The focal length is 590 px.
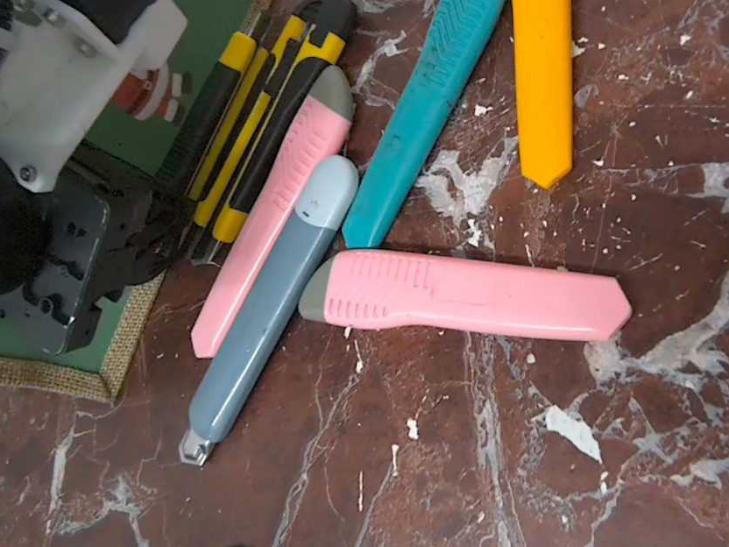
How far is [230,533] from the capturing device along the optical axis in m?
0.32

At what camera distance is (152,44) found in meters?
0.28

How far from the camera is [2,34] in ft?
0.84

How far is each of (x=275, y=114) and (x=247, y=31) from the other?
0.07 metres

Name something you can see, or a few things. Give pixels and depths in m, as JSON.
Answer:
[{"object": "art knife", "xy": [230, 58], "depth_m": 0.355}]

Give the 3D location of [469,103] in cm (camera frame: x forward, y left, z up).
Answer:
(28.7, -5.3, 7.8)

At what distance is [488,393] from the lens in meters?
0.25

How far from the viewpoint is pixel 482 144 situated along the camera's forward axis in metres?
0.28

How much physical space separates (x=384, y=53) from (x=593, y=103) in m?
0.13

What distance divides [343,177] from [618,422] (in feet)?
0.56

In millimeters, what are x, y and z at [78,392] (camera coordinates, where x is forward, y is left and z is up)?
(388, 149, -60)

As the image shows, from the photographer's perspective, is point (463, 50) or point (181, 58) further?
point (181, 58)

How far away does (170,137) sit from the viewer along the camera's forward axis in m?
0.40

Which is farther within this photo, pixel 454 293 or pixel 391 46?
pixel 391 46

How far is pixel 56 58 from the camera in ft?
0.88

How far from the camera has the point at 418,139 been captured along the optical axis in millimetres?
287

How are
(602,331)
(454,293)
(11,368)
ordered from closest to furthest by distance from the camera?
(602,331) → (454,293) → (11,368)

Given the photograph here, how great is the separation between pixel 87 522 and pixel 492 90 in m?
0.31
